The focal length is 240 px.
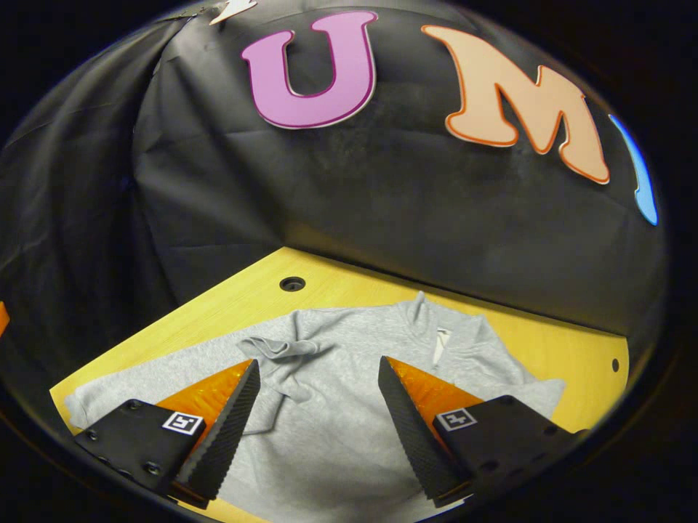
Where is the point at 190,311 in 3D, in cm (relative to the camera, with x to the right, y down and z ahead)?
(-29.8, 10.7, 35.7)

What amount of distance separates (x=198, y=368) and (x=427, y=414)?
0.306 m

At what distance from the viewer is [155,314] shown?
59.0 cm

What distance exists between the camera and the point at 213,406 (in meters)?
0.073

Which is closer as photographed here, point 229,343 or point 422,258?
point 229,343

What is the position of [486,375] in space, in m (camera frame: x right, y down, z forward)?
(0.200, 0.177, 0.248)

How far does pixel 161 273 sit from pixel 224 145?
1.624 ft

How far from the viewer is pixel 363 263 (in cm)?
51.4

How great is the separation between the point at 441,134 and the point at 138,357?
0.647m

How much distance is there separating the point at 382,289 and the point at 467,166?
309 mm

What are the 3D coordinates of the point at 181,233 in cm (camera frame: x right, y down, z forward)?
(-43.8, -8.9, 49.5)

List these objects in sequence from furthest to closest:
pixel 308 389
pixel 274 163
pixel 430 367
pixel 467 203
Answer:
pixel 274 163 → pixel 467 203 → pixel 430 367 → pixel 308 389

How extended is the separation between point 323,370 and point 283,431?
4.25 inches

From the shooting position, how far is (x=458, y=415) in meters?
0.066

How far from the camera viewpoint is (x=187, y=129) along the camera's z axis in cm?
34.2

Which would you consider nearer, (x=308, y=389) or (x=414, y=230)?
(x=308, y=389)

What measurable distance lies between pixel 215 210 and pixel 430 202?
463 mm

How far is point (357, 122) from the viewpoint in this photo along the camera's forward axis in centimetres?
33.4

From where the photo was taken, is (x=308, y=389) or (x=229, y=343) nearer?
(x=308, y=389)

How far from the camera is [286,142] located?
0.380 m

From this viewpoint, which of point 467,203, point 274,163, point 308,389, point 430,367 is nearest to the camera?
point 308,389

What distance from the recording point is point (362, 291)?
45.4 centimetres

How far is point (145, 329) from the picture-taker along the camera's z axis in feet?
0.944
